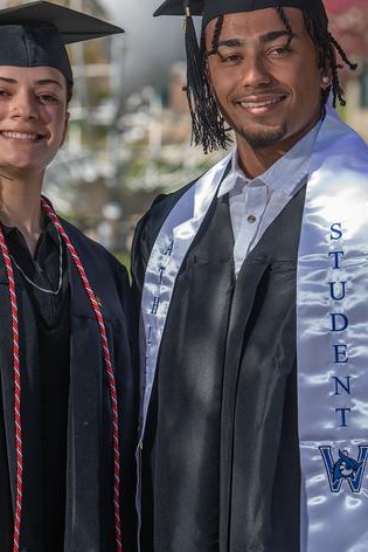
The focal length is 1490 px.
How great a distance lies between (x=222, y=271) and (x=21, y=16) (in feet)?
2.21

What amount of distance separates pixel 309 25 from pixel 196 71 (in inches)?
11.4

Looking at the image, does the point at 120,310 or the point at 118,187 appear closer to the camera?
the point at 120,310

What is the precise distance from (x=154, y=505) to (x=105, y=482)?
11cm

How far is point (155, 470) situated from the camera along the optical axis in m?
2.89

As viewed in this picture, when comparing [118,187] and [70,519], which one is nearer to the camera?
[70,519]

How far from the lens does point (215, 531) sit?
281cm

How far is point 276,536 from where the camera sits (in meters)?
2.71

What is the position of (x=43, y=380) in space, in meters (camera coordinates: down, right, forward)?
(0.20, -0.27, 2.89)

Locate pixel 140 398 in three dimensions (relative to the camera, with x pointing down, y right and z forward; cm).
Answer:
(25, -9, 305)

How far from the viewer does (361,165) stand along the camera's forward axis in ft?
9.47

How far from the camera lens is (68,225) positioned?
3.15 m

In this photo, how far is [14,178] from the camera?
3.01 meters

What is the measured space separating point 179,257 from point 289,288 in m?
0.28

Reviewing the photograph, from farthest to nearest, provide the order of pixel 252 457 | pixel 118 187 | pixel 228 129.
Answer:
pixel 118 187
pixel 228 129
pixel 252 457

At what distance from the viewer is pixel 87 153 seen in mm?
13211

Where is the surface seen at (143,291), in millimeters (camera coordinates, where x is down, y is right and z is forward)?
(32, -84, 3069)

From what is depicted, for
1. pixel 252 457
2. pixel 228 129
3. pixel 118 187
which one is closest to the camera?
pixel 252 457

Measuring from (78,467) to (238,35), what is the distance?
0.90 m

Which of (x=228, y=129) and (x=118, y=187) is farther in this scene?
(x=118, y=187)

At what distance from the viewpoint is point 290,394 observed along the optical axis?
275cm

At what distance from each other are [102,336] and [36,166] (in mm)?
371

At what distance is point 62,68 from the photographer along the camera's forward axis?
3099 millimetres
